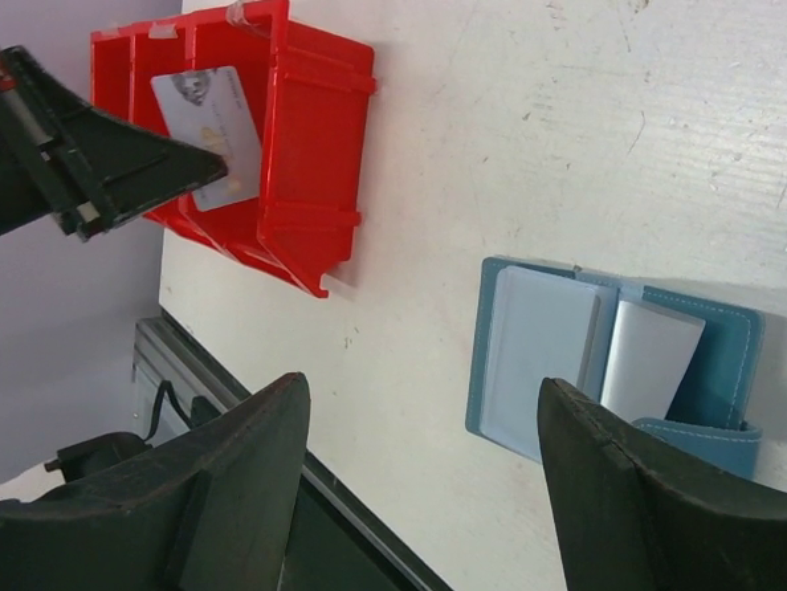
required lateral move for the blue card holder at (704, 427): Right.
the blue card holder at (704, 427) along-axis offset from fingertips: 0.8 inches.
